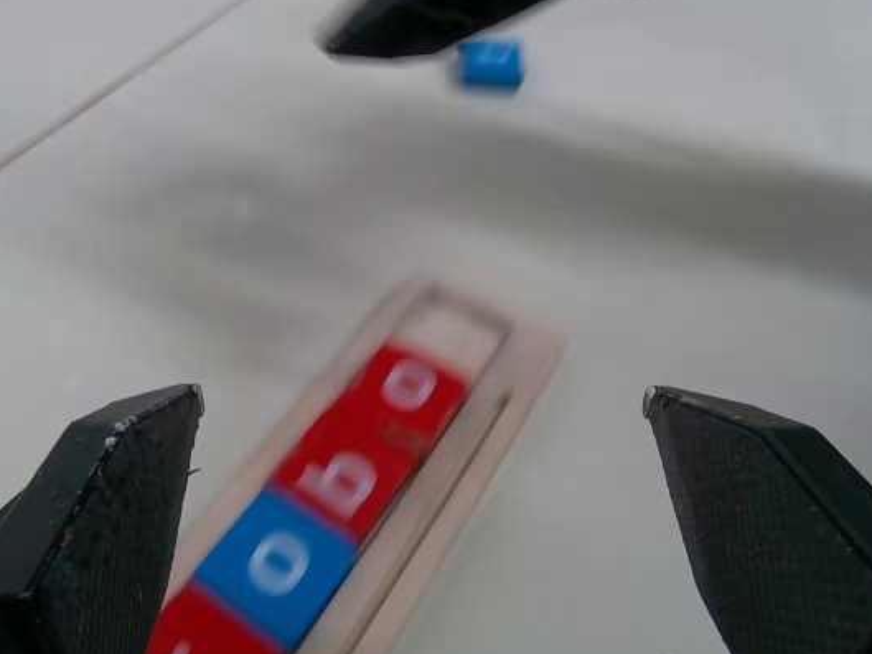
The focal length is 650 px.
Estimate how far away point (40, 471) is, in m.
0.068
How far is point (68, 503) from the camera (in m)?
0.064
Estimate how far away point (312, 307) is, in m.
0.229
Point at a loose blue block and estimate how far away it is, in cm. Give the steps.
Pixel: (493, 63)
Endpoints: (460, 65), (523, 65)
Size in pixels = 523 - 460 = 63 px
Physical size ≈ 3.0 cm
Distance from the camera = focal length × physical size / size in pixels = 650 × 3.0 / 63 = 31.0 cm
